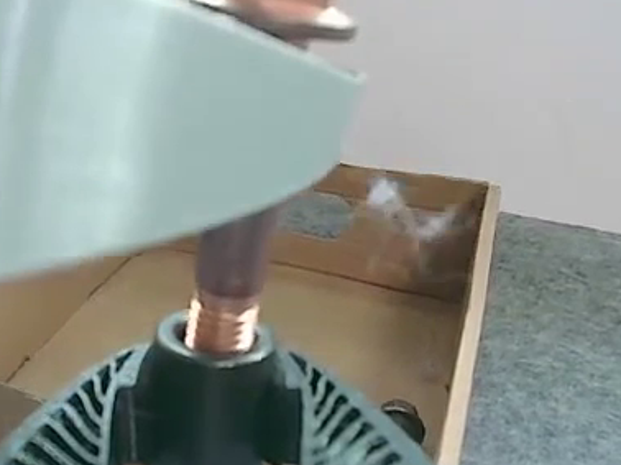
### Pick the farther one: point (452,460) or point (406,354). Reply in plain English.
Depth comparison of point (452,460) and point (406,354): the farther is point (406,354).

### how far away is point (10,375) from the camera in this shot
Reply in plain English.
In this image, the depth of point (10,375) is roughly 29.9 centimetres.

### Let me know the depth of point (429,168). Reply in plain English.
Seen from the camera, point (429,168) lies at a depth of 46.7 centimetres.

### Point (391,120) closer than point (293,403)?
no

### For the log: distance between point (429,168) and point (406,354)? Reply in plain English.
The distance from point (429,168) to point (406,354) is 15.8 centimetres.

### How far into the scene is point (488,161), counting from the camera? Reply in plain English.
Relative to the camera, point (488,161) sits at a depth of 45.2 centimetres.

